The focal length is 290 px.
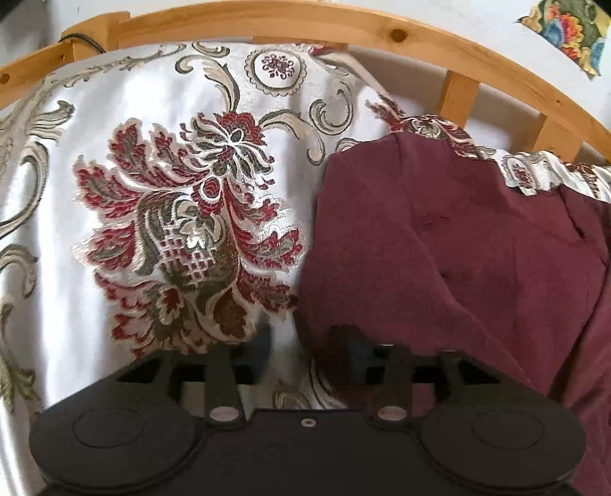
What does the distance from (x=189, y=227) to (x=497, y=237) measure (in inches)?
9.49

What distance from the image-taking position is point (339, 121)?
0.262 m

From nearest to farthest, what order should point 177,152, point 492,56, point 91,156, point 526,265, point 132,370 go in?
1. point 132,370
2. point 91,156
3. point 177,152
4. point 526,265
5. point 492,56

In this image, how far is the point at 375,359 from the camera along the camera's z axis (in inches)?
3.63

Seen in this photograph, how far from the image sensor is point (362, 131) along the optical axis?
27.3 cm

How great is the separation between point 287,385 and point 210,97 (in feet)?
0.700

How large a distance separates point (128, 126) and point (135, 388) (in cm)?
16.4

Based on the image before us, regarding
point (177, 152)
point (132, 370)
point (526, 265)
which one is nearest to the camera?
point (132, 370)

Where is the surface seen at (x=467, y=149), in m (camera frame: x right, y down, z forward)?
(0.200, -0.145, 0.300)

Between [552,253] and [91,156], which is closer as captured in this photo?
[91,156]

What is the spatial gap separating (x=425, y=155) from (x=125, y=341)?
292 millimetres

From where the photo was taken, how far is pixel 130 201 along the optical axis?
135 mm

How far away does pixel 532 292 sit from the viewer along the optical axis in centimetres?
19.3

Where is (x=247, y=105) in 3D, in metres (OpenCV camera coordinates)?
(-0.051, -0.131, 0.206)

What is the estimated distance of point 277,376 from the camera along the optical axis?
0.508 feet

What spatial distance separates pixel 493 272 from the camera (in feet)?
0.651

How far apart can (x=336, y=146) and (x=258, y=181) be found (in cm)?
10.2

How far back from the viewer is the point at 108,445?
0.039 m

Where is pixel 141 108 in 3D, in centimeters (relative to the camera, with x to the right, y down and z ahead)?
(-11.7, -10.8, 15.2)

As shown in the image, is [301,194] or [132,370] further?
[301,194]

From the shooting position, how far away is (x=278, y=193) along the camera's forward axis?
207 mm

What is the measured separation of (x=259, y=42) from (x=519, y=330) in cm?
40.0

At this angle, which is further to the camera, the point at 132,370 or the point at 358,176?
the point at 358,176
